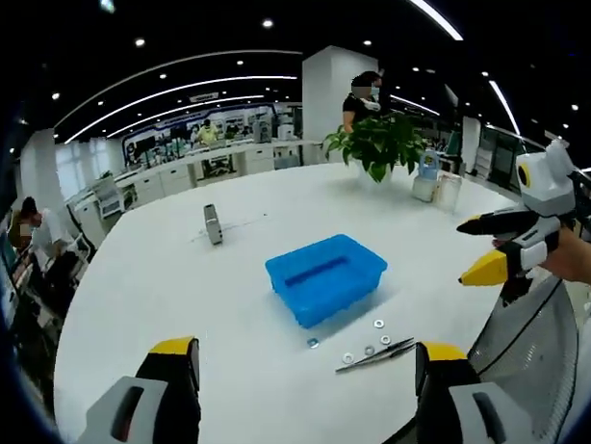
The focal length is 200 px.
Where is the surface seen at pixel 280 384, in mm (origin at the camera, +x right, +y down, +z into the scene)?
(-22, 196, 190)

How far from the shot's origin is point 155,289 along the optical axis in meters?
0.35

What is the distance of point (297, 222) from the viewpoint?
554 millimetres

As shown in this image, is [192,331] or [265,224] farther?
[265,224]

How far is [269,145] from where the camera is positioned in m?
2.68

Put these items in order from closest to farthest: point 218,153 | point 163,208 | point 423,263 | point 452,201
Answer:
point 423,263 < point 452,201 < point 163,208 < point 218,153

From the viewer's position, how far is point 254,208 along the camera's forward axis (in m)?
0.67

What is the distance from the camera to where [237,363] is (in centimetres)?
21.7

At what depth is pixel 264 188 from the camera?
85.5 cm

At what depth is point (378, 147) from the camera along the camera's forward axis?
59.3 centimetres

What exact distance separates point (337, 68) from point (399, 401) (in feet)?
10.86

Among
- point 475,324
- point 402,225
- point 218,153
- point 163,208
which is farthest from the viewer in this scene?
point 218,153

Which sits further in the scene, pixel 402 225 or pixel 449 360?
pixel 402 225

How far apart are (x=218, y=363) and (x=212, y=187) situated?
2.943ft

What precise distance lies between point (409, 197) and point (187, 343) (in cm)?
80.1

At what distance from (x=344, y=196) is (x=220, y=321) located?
1.892ft

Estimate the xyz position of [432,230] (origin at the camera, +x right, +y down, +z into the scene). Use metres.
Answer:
(0.381, 0.016, 0.475)

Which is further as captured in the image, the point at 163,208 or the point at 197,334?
the point at 163,208

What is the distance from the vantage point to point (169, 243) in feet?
1.68

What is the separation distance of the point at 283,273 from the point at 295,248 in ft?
0.37

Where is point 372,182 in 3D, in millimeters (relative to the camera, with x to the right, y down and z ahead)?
(326, -175, 822)

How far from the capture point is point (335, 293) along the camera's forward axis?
258 mm

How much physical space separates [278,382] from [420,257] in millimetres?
374
